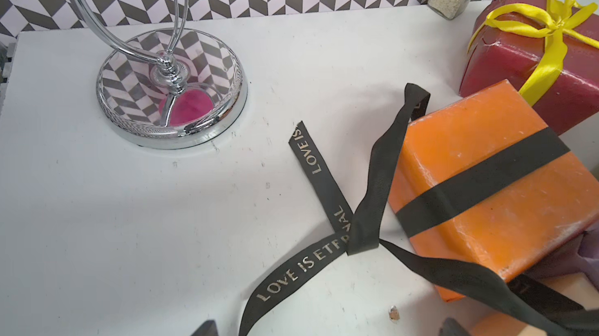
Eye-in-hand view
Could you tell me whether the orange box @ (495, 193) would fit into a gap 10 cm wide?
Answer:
nope
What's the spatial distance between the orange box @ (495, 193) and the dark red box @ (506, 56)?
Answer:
16.7 cm
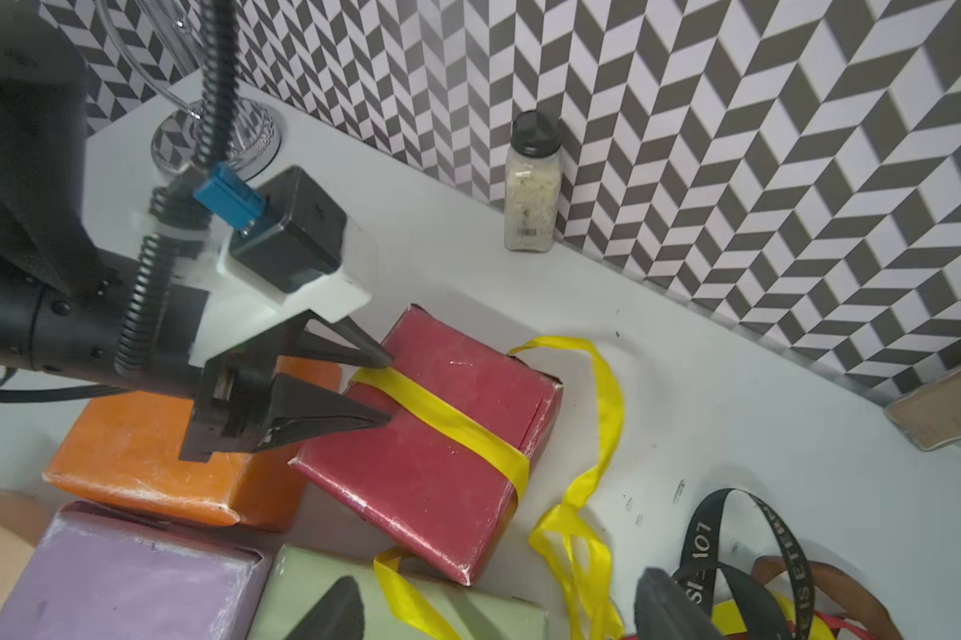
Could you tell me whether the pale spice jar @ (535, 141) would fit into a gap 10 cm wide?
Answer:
yep
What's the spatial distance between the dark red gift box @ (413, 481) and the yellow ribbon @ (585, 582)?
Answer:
15.3 cm
